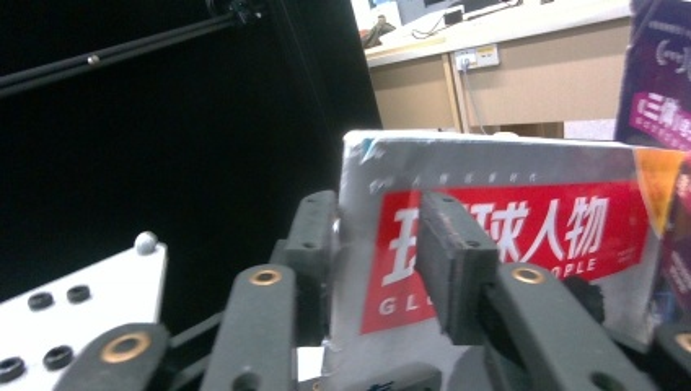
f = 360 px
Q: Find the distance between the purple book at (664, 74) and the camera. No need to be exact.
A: I'd say 0.21 metres.
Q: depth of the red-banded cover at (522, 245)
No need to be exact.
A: Depth: 0.16 metres.
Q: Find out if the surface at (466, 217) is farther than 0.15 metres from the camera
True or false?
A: false
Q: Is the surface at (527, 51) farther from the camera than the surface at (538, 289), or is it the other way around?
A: The surface at (527, 51), by depth.
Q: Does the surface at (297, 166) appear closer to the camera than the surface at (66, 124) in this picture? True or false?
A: false
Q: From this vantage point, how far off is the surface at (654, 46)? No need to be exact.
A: Depth: 0.22 metres.
